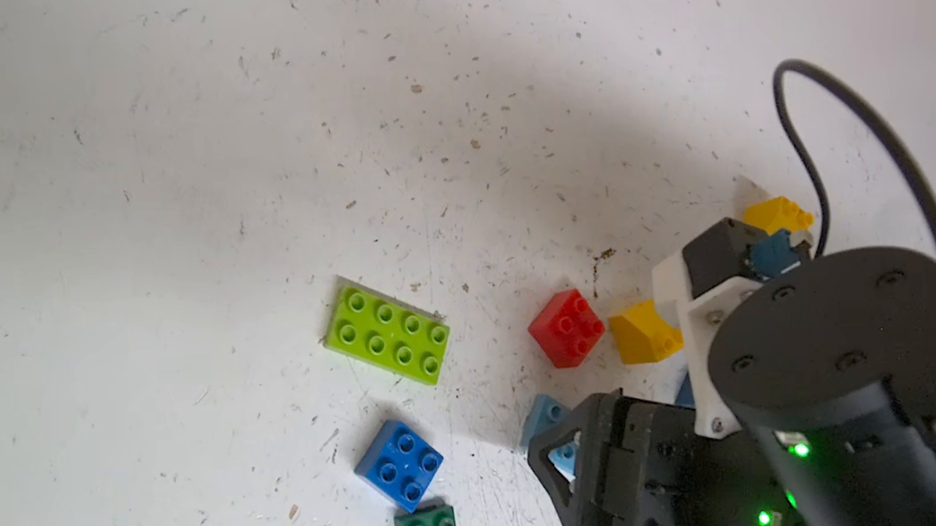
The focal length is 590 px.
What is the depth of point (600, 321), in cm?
35.2
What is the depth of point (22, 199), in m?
0.257
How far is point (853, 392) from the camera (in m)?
0.146
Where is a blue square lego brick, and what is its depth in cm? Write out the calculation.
Pixel: (397, 465)
Edge pixels: (370, 445), (430, 483)
Size in the image = √((430 - 370)² + (483 - 445)²) = 71 px
Physical size ≈ 3.6 cm
Distance from the camera = focal length · physical size / size in the image = 590 · 3.6 / 71 = 29.9 cm
